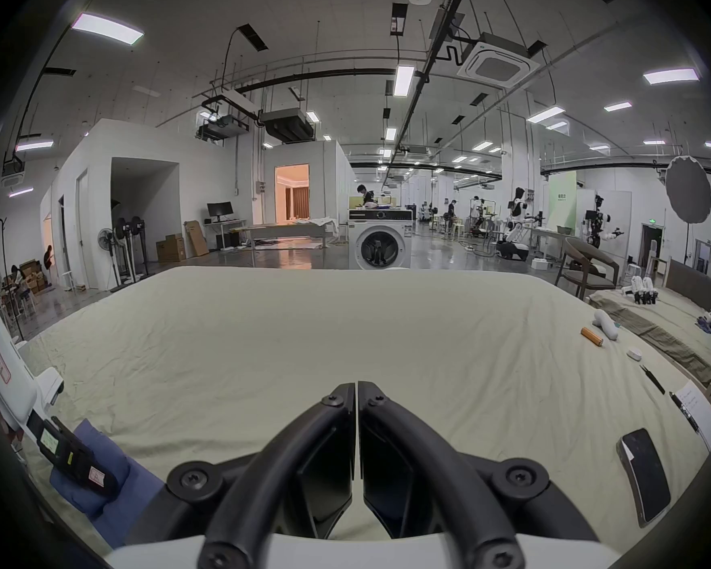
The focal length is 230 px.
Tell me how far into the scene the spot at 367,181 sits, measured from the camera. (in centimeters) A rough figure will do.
748 centimeters

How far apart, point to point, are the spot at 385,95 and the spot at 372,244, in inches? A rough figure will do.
298 inches

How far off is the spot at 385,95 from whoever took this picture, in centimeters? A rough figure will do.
630 centimeters

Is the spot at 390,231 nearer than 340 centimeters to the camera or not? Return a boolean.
True

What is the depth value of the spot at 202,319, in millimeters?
528 millimeters

